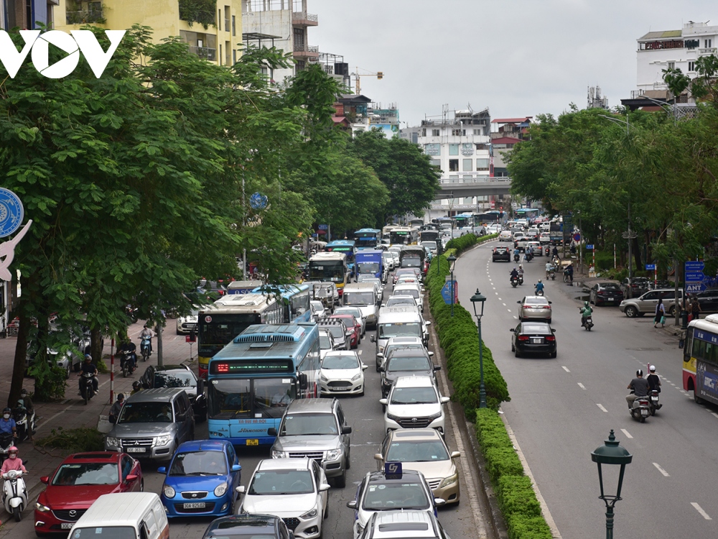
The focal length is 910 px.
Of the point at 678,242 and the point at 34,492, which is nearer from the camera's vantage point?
the point at 34,492

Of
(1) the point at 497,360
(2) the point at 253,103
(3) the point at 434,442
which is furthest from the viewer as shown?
(1) the point at 497,360

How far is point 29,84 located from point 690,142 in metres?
28.3

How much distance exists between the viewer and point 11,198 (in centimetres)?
1842

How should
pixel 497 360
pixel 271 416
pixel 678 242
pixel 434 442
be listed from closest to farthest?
pixel 434 442, pixel 271 416, pixel 497 360, pixel 678 242

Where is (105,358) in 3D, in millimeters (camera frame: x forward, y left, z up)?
(39731, 10912, -3857)

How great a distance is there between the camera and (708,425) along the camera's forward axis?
24.9 m

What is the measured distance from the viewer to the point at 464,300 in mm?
58956

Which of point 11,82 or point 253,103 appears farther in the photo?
point 253,103

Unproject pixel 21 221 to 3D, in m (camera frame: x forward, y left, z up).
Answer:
(18.53, 6.77, 0.96)

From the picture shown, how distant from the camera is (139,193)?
70.4 feet

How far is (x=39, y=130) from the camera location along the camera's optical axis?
66.4 ft

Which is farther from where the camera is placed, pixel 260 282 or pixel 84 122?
pixel 260 282

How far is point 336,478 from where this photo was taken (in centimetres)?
1977

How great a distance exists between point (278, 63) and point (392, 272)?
169 feet

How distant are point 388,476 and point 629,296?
43513mm

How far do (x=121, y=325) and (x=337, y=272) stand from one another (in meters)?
36.6

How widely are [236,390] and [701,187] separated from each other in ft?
82.8

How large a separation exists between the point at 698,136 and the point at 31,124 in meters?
28.2

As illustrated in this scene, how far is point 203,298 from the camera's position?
26.4 metres

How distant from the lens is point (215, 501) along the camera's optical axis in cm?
1743

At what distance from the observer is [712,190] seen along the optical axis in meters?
37.8

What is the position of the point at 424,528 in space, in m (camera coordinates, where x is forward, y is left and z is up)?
(13.03, -0.94, -3.70)
